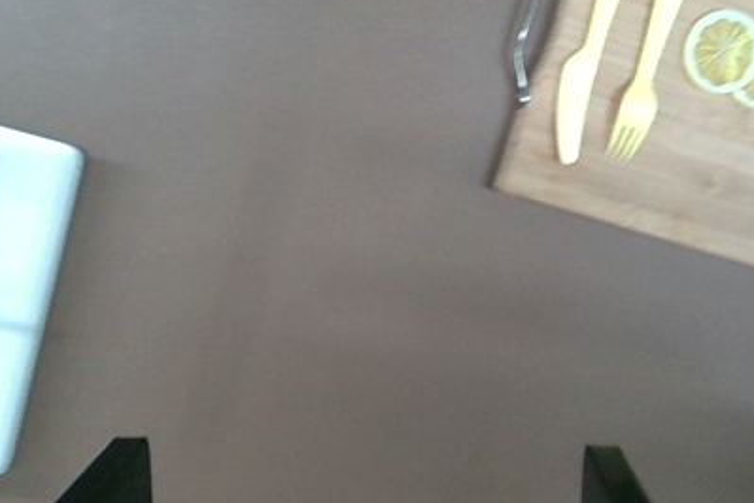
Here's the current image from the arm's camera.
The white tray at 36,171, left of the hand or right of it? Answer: left
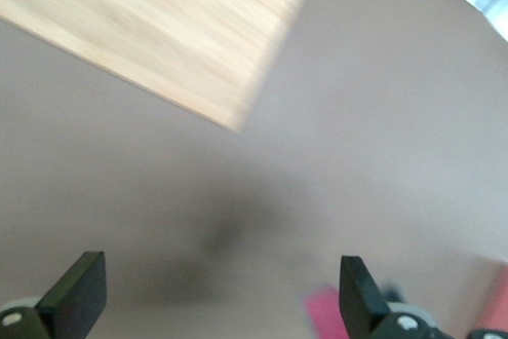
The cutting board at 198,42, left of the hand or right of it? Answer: left
